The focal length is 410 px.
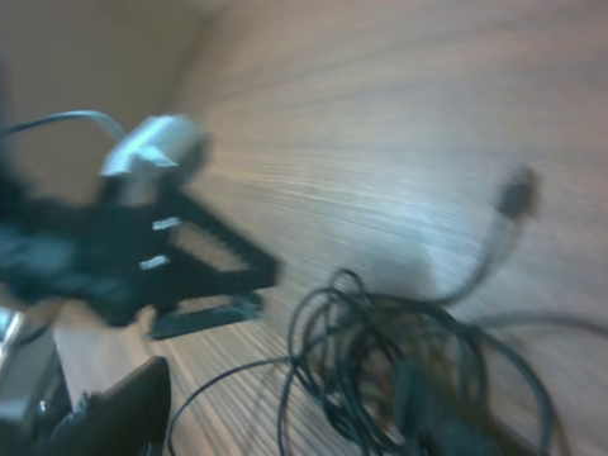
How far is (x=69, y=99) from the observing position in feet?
2.689

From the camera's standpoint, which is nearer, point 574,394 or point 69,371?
point 574,394

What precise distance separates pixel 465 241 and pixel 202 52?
0.763 meters

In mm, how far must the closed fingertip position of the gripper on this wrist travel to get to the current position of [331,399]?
209

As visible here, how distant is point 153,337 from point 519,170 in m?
0.257

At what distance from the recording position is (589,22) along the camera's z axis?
0.838 ft

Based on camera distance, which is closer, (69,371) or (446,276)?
(446,276)

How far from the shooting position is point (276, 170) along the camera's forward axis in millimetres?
452

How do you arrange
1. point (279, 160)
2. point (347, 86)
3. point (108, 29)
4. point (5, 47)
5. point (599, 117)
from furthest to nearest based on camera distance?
point (108, 29)
point (5, 47)
point (279, 160)
point (347, 86)
point (599, 117)

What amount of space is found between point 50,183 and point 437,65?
2.654 ft

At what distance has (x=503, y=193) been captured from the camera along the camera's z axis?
9.97 inches

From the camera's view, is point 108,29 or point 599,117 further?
point 108,29

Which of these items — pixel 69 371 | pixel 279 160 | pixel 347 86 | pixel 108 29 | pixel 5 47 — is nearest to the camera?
pixel 347 86

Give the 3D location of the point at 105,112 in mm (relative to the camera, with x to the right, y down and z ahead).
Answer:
(-426, -249, 864)

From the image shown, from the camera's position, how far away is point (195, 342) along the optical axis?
439 mm

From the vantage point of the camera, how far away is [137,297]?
18.7 cm

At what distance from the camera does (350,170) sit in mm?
364

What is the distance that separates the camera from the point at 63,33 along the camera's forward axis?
794mm

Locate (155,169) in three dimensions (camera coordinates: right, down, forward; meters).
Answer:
(-0.079, -0.031, 0.215)

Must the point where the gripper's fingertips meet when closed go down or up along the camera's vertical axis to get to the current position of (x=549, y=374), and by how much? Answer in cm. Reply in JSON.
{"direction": "down", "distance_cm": 3.6}

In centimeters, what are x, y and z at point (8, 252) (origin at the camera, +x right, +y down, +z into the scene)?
(-15.1, 1.3, 20.2)

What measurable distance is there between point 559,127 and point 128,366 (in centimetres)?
53.9

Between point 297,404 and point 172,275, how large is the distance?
165mm

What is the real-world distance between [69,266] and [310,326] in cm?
18.7

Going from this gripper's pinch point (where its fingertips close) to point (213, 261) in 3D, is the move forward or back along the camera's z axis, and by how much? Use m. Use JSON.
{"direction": "forward", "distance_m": 0.110}

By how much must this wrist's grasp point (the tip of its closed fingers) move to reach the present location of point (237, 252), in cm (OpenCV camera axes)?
(-3.1, -2.2, 11.4)

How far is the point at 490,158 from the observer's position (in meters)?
0.269
